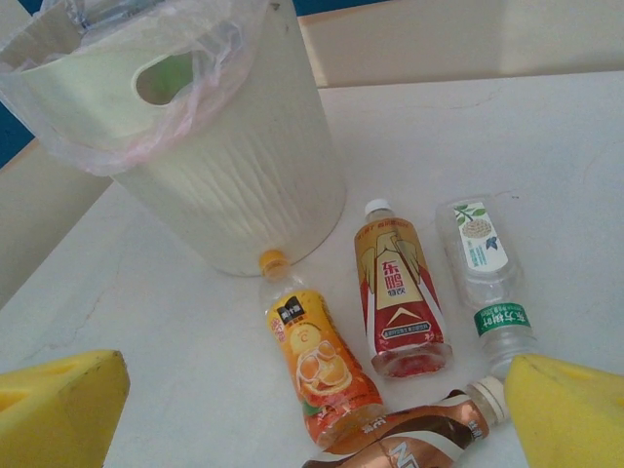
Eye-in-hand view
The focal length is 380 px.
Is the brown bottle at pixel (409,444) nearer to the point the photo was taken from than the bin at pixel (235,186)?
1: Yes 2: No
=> 1: Yes
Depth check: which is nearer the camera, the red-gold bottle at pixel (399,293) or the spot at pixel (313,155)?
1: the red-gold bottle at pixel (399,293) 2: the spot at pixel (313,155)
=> 1: the red-gold bottle at pixel (399,293)
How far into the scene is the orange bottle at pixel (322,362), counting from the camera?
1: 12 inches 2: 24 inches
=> 1: 12 inches
